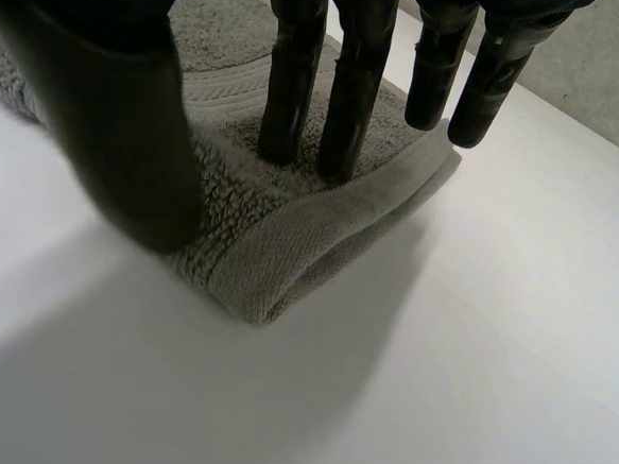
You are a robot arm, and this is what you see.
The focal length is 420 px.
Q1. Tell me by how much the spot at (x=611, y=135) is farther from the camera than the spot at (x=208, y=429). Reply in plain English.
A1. 41.4 cm.

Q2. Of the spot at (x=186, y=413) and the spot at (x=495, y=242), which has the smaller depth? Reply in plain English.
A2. Pretty sure it's the spot at (x=186, y=413).

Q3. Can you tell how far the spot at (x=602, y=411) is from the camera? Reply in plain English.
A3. The spot at (x=602, y=411) sits about 24.0 cm away.

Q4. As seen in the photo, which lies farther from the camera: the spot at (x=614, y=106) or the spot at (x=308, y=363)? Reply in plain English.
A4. The spot at (x=614, y=106) sits farther back.

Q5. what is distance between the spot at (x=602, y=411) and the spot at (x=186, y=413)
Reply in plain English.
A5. Estimated: 23.3 cm.

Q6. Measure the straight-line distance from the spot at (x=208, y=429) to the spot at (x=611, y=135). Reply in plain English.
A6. Around 64.7 cm.

